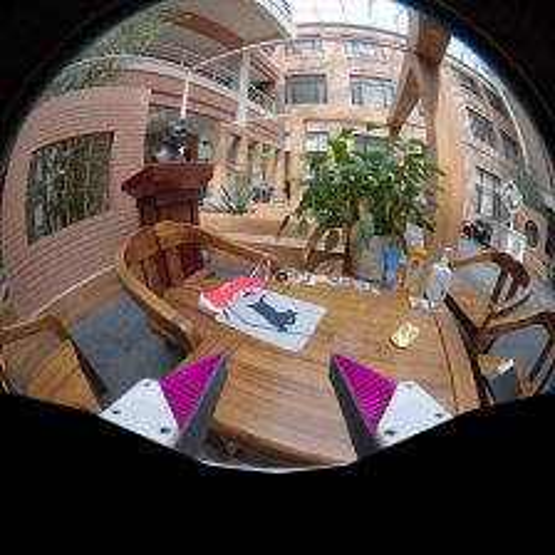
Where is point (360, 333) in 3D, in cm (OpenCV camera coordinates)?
(21.4, 14.6, 52.1)

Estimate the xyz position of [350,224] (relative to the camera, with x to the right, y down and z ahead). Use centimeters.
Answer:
(38.2, -27.6, 107.5)

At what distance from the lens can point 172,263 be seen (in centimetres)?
107.0

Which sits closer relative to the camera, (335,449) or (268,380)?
(335,449)

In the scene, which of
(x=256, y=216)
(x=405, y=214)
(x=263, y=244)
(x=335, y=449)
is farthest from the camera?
(x=256, y=216)

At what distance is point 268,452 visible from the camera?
0.27 metres

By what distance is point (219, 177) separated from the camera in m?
5.14

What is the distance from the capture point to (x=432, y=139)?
3.732 feet

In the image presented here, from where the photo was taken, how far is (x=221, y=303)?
0.87 meters

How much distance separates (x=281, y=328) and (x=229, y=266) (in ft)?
6.28

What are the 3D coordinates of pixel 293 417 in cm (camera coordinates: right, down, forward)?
(2.7, 23.9, 31.2)

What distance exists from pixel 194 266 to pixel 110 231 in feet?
3.00

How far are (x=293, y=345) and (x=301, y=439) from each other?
0.768 feet

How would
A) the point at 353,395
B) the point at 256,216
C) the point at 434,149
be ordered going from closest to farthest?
1. the point at 353,395
2. the point at 434,149
3. the point at 256,216

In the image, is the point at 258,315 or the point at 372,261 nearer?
the point at 258,315

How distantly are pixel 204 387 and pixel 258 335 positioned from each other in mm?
418

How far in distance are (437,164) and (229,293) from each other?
1.77 m

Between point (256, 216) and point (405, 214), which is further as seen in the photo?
point (256, 216)

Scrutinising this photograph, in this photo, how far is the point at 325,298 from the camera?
2.246ft

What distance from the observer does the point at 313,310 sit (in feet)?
2.02

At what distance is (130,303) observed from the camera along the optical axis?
1606mm

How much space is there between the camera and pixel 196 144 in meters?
6.02

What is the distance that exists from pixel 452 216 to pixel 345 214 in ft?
3.73
